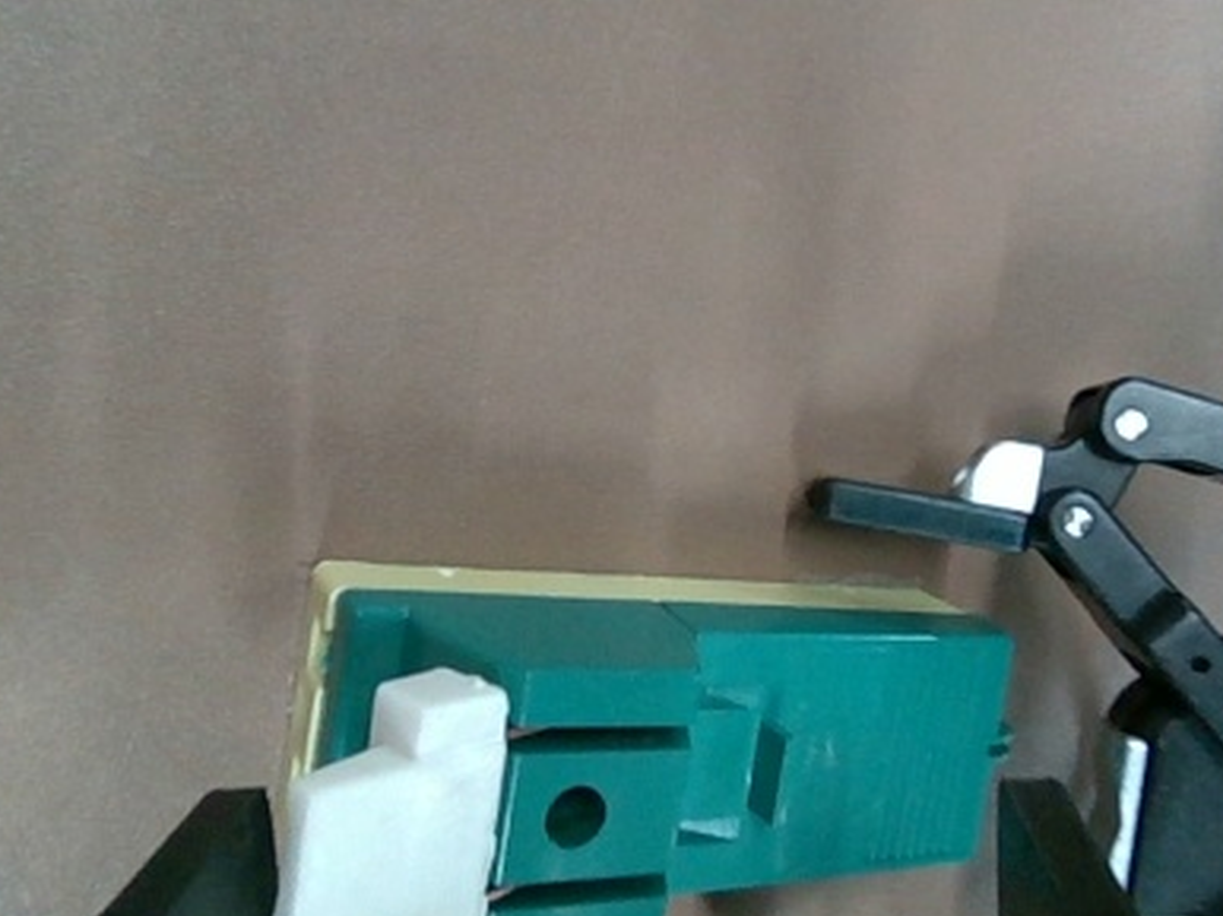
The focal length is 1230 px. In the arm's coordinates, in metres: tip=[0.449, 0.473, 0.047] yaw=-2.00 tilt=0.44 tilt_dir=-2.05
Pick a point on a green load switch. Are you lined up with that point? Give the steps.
Green load switch: at (708, 733)
Where the gripper would land: (619, 780)
Error right in the picture ≈ 0.020 m
Error up in the picture ≈ -0.003 m
Picture right, in the arm's axes = (cos(yaw), sin(yaw)) = (cos(-2.00), sin(-2.00)) = (-0.416, -0.909)
Picture up, in the arm's axes = (-sin(yaw), cos(yaw)) = (0.909, -0.416)
Move = error right × picture right + error up × picture up = 0.020 × (-0.416, -0.909) + (-0.003) × (0.909, -0.416) = (-0.011, -0.017) m
Target = tip + move = (0.449, 0.473) + (-0.011, -0.017) = (0.438, 0.456) m
Distance to move = √((-0.011)² + (-0.017)²) = 0.02025 m
Lined up (within 0.02 m)? 0.02025 ≥ 0.02, so no
